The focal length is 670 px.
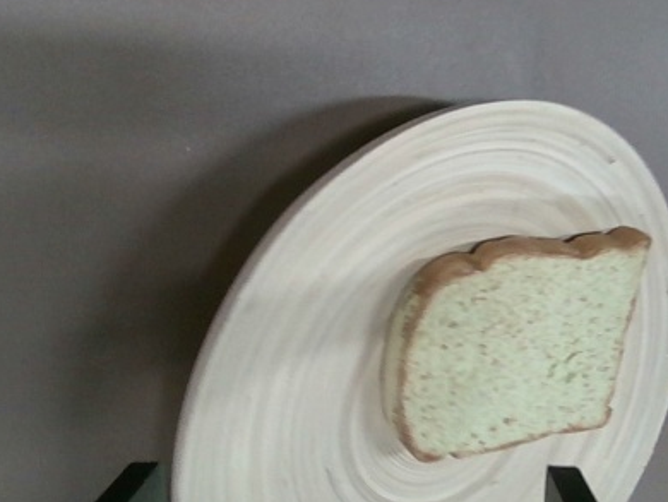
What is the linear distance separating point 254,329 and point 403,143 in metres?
0.09

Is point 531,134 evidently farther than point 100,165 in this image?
Yes

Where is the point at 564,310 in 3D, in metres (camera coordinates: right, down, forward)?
(0.120, 0.031, 0.337)

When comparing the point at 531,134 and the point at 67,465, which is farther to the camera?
the point at 531,134

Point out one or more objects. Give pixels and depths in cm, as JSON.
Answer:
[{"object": "bread", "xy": [514, 345], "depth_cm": 33.0}, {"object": "plate", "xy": [290, 489], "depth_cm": 30.0}]

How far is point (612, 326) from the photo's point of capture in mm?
355

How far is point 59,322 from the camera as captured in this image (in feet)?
0.83

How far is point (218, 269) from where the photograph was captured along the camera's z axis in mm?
281

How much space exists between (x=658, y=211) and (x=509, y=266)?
0.11 meters

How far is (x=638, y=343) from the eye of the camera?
0.39m

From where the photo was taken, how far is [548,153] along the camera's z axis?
1.017 ft

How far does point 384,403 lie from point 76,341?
141mm

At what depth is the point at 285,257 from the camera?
0.842 ft

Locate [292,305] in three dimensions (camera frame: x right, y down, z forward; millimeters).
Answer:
(-16, 22, 267)

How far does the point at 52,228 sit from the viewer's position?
0.806 feet

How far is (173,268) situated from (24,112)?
0.253 feet

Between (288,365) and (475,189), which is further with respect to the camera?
(475,189)

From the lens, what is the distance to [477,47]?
0.32m
